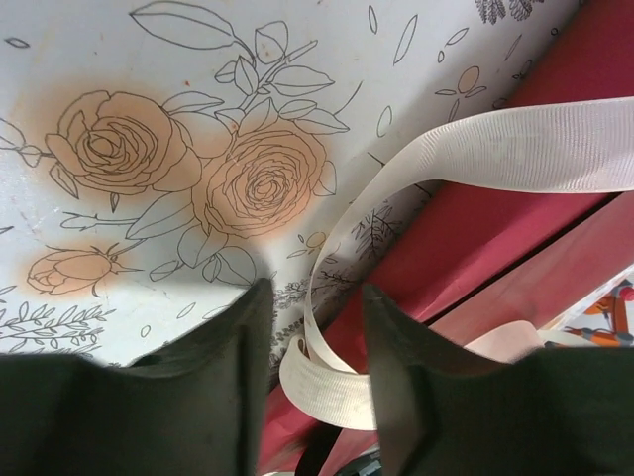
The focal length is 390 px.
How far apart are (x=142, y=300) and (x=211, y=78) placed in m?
0.074

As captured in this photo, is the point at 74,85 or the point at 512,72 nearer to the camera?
the point at 74,85

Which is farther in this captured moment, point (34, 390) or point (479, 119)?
point (479, 119)

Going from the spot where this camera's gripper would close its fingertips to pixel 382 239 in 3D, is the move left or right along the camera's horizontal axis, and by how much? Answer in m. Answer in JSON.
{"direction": "right", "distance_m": 0.029}

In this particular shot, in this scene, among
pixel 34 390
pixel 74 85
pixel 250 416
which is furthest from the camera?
pixel 250 416

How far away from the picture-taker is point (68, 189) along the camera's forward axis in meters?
0.089

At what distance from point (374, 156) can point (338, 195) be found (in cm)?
1.8

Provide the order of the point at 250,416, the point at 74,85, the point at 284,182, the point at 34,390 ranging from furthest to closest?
the point at 284,182 → the point at 250,416 → the point at 74,85 → the point at 34,390

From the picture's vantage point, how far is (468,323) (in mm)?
201

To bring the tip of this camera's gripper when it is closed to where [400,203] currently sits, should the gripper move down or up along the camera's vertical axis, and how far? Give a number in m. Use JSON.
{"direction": "up", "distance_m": 0.033}

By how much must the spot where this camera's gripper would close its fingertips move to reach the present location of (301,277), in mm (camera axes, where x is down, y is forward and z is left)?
(-3, 11, 6)

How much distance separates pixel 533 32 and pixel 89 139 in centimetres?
13.9

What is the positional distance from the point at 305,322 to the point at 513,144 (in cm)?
10.9

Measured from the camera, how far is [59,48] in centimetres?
7.0

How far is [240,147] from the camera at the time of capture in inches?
4.08

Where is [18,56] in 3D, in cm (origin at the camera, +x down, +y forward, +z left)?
(-3.2, 6.8, 5.2)

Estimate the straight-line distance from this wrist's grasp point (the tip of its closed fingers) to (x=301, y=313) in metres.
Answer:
0.036

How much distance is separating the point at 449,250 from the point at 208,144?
94 millimetres

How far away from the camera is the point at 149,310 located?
129 mm

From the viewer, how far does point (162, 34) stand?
0.252 feet

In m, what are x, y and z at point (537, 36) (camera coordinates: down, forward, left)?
(-0.069, 0.131, -0.077)

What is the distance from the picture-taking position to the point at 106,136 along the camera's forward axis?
8.5 centimetres

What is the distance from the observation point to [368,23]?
0.319ft

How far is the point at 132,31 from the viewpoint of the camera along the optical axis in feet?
0.243

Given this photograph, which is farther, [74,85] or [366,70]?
[366,70]

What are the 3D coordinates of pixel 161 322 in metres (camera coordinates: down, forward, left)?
(0.030, 0.136, 0.053)

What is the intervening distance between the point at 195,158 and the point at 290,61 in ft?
0.111
